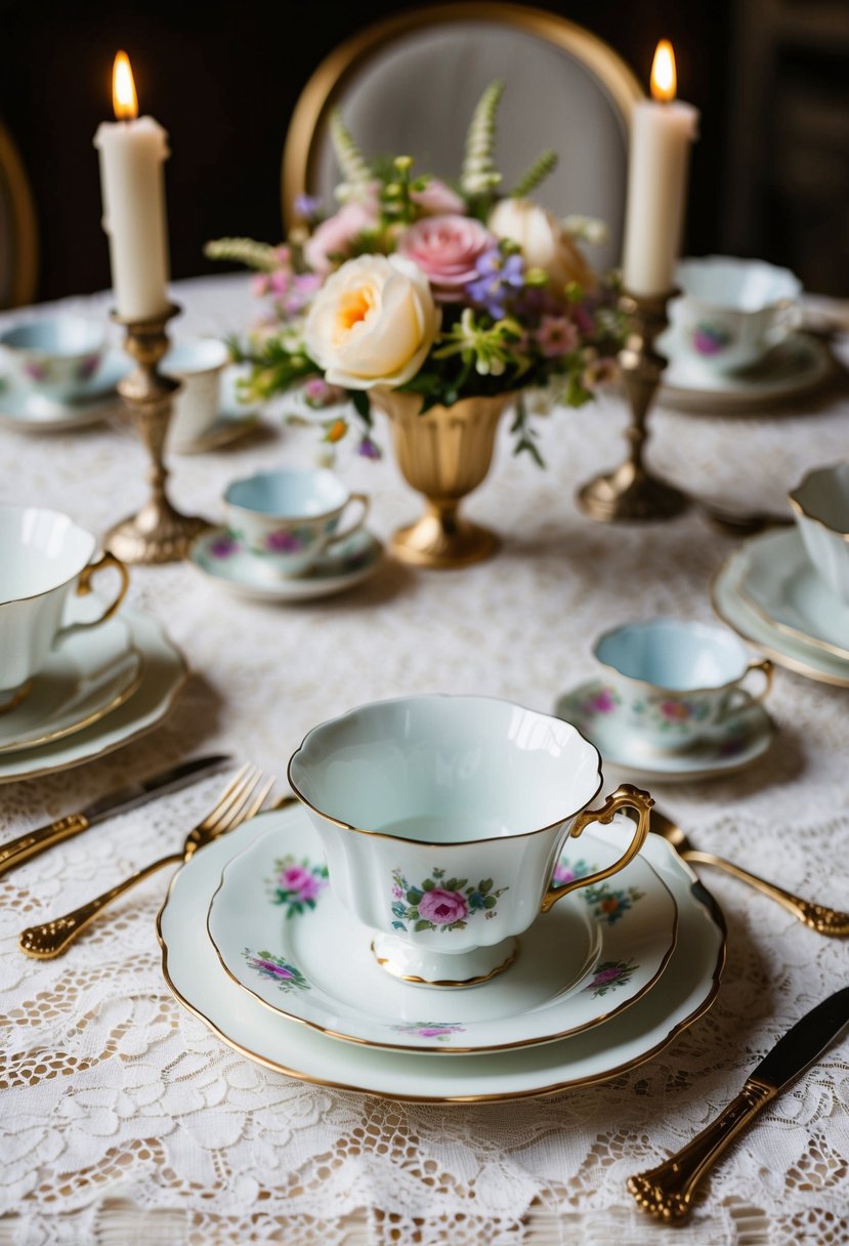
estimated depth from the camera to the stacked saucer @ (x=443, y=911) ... 26.2 inches
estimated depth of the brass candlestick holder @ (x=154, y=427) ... 40.2 inches
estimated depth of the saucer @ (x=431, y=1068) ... 25.4 inches
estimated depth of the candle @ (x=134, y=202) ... 38.3 inches
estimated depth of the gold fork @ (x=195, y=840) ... 30.0 inches
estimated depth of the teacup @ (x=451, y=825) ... 28.2 inches
